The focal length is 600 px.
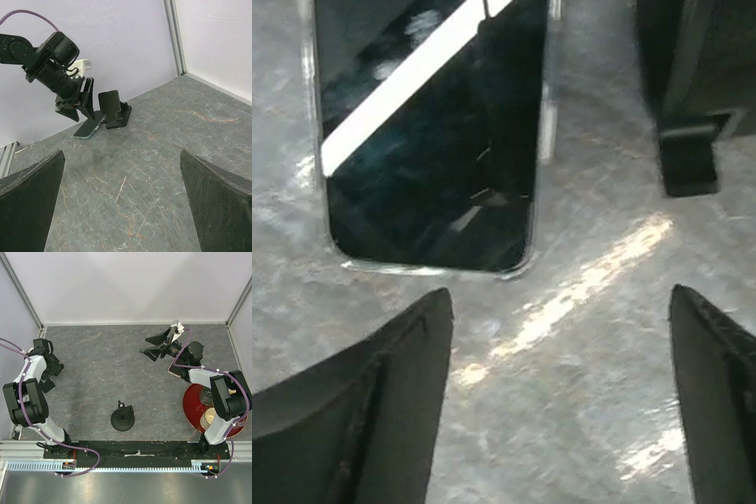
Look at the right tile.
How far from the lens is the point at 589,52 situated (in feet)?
0.60

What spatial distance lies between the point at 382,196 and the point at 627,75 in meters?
0.09

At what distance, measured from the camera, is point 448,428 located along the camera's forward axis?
24.8 cm

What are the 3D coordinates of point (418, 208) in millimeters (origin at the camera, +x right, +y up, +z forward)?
(-27, 14, 199)

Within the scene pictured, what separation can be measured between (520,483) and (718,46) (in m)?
0.21

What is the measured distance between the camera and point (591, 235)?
0.21 m

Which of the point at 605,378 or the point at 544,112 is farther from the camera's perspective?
the point at 605,378

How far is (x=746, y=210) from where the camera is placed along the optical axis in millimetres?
197

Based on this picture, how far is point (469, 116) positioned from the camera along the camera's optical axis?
18.4 centimetres

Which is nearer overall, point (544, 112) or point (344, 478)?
point (344, 478)

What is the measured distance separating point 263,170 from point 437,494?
15.1 cm

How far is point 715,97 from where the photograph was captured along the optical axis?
12.5 cm

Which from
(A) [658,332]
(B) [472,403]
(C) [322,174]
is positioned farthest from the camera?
(B) [472,403]

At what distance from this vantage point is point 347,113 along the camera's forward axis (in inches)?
7.40

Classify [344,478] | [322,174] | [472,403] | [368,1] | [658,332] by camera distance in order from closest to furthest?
[344,478] → [368,1] → [322,174] → [658,332] → [472,403]

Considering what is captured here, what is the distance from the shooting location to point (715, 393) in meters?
0.10

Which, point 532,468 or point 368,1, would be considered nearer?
point 368,1

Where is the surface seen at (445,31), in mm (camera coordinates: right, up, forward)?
(-17, 64, 175)

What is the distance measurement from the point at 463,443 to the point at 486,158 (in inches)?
4.91

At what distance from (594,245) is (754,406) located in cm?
13.1

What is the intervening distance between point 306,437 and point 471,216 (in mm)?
132

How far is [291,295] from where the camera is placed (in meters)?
0.23

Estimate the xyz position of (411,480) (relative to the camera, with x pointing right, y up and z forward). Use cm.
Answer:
(-1.7, -4.2, 11.5)
